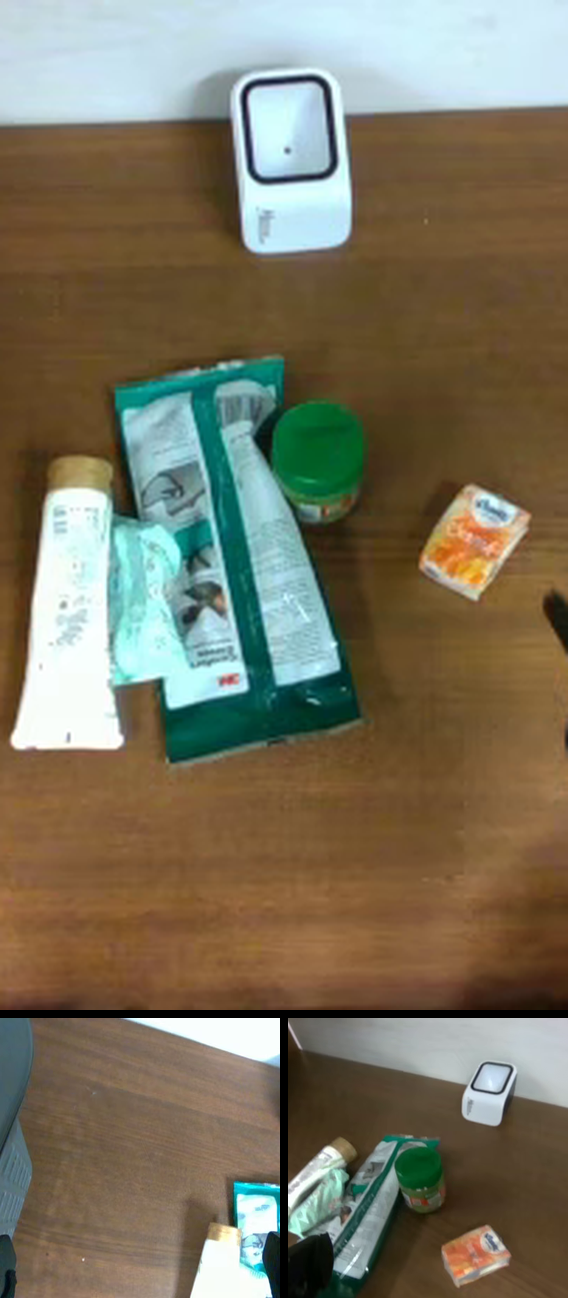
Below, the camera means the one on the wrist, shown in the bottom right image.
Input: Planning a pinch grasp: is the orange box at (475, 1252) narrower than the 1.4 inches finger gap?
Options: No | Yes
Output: No
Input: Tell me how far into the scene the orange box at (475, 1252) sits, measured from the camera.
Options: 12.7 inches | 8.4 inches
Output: 12.7 inches
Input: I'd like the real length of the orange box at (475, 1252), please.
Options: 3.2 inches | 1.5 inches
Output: 3.2 inches
